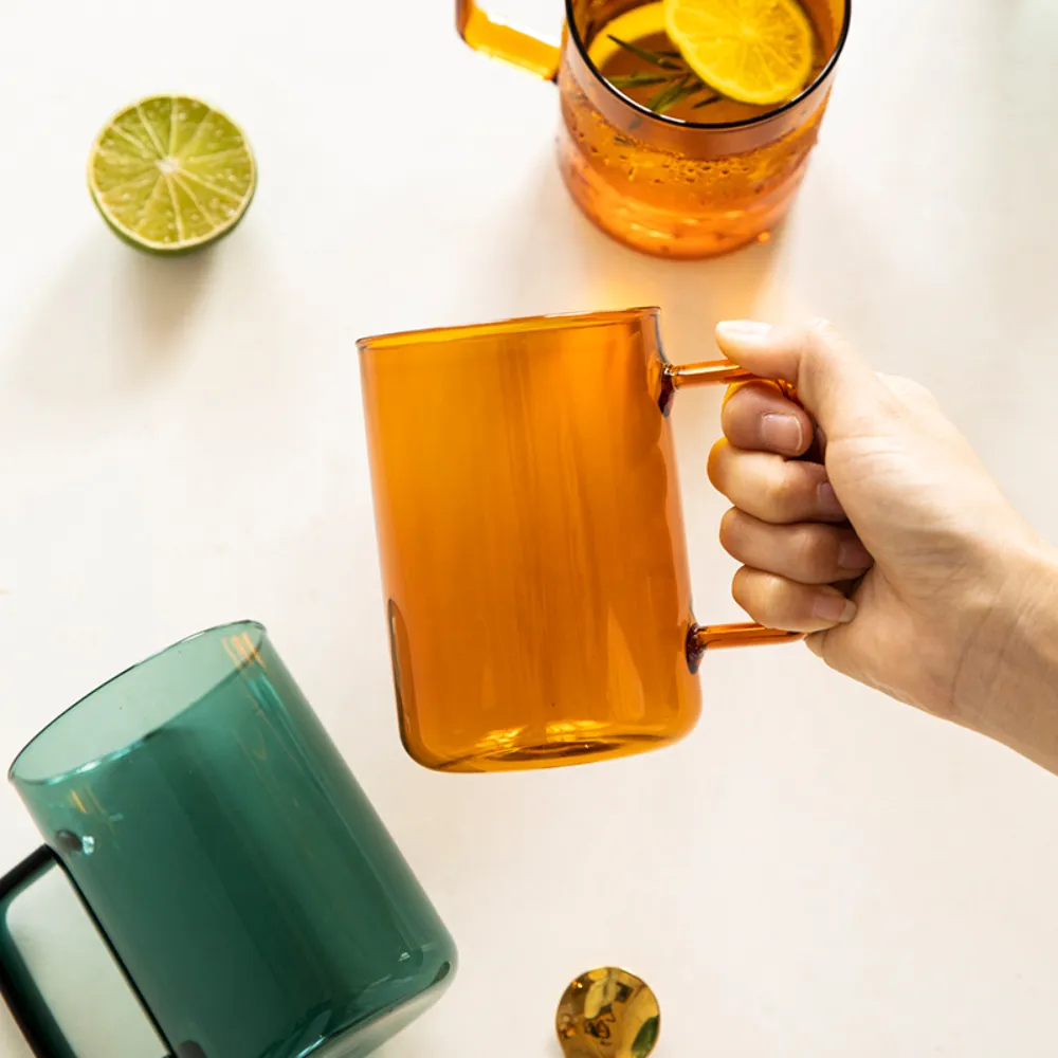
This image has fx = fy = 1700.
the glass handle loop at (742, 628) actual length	0.075m
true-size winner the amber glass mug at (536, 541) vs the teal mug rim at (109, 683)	the amber glass mug
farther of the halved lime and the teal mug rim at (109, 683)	the halved lime
